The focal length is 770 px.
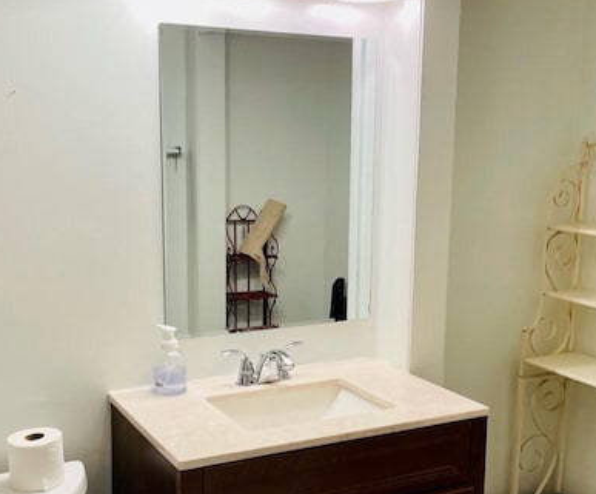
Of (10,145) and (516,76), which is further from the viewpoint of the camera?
(516,76)

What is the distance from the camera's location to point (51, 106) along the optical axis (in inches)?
70.8

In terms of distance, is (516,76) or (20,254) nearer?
(20,254)

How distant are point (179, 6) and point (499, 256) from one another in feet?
4.24

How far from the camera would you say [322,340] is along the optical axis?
2.26 metres

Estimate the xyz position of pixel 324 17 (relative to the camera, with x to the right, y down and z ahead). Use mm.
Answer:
(69, -628, 2162)

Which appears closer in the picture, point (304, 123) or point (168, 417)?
point (168, 417)

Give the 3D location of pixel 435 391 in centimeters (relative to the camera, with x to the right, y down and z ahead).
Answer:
(36, 38, 204)

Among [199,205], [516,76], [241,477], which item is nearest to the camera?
[241,477]

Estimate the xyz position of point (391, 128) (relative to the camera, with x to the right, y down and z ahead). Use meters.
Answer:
(0.27, -0.34, 2.26)

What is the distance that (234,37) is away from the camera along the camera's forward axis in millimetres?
2034

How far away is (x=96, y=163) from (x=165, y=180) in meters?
0.18

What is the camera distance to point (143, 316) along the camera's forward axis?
1969mm

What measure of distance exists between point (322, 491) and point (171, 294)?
650 mm

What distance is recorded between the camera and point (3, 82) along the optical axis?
68.4 inches

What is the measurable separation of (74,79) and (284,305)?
0.83m

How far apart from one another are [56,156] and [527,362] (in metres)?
1.64

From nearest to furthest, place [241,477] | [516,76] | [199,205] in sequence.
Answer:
1. [241,477]
2. [199,205]
3. [516,76]

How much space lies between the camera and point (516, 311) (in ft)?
8.59

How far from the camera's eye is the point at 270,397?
2.04m

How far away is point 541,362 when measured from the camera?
2.55m

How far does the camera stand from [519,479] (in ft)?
8.82

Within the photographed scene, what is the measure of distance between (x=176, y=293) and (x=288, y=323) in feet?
1.19
